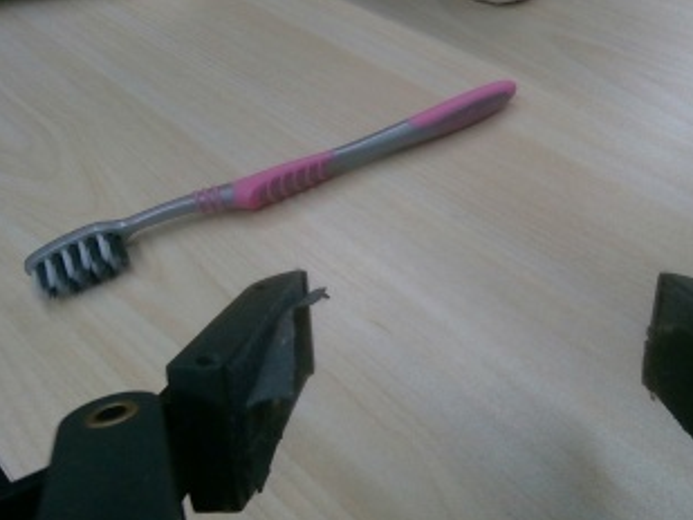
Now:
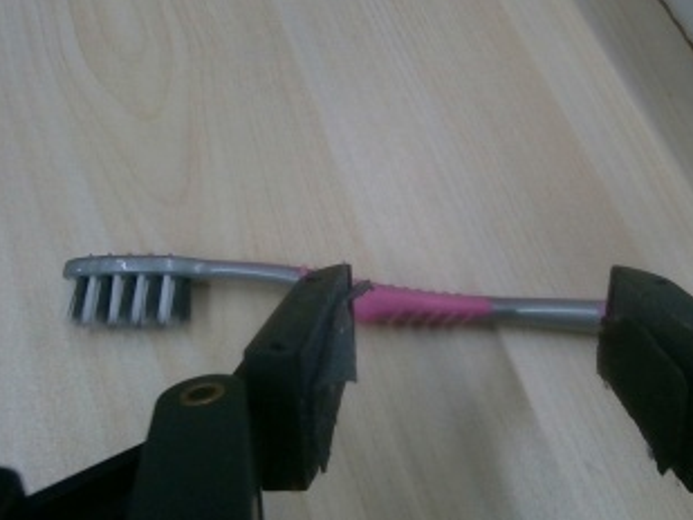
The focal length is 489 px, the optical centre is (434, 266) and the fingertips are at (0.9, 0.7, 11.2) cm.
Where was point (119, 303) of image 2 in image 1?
[72, 265]
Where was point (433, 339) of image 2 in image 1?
[311, 200]
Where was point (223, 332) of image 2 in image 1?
[158, 264]
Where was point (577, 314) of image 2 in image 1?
[394, 133]
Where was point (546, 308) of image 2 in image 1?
[366, 140]
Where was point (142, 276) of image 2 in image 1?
[81, 242]
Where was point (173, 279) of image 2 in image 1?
[105, 236]
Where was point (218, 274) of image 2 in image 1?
[136, 224]
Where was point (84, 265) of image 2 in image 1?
[37, 256]
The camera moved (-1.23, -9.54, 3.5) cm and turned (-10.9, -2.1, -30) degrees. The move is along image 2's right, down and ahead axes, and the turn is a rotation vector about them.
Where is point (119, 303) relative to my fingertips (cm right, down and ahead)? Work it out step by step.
In image 1: (72, 265)
Lens distortion: small
Corrected for the turn = (72, 265) rotated by (10.9, 2.1, 30) degrees = (154, -8)
Parallax in y = -8 - 303 = -311 px
Pixels from centre = -8 - 266 = -274 px
Depth = (focal length × move down - pixels from centre × move ahead) / parallax = (489 × (-9.54) - (-274) × 3.5) / (-311) = (-4665.06 - (-959)) / (-311) = -3706.06 / (-311) = 11.9 cm
Right of the camera = (x - centre x) × depth / focal length = (119 - 434) × 11.9 / 489 = -7.7 cm
Down from the camera = (y - centre y) × depth / focal length = (303 - 266) × 11.9 / 489 = 0.9 cm
Offset = (right, down, depth) - fingertips = (-7.7, 0.9, 11.9) - (0.9, 0.7, 11.2) = (-8.6, 0.2, 0.7) cm
Would the fingertips close on that exact spot? no
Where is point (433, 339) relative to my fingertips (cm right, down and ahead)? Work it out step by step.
In image 1: (311, 200)
Lens distortion: small
Corrected for the turn = (311, 200) rotated by (10.9, 2.1, 30) degrees = (399, 55)
Parallax in y = 55 - 339 = -284 px
Pixels from centre = 55 - 266 = -211 px
Depth = (focal length × move down - pixels from centre × move ahead) / parallax = (489 × (-9.54) - (-211) × 3.5) / (-284) = (-4665.06 - (-738.5)) / (-284) = -3926.56 / (-284) = 13.8 cm
Right of the camera = (x - centre x) × depth / focal length = (433 - 434) × 13.8 / 489 = 0.0 cm
Down from the camera = (y - centre y) × depth / focal length = (339 - 266) × 13.8 / 489 = 2.1 cm
Offset = (right, down, depth) - fingertips = (0.0, 2.1, 13.8) - (0.9, 0.7, 11.2) = (-0.9, 1.4, 2.6) cm
Would the fingertips close on that exact spot? no
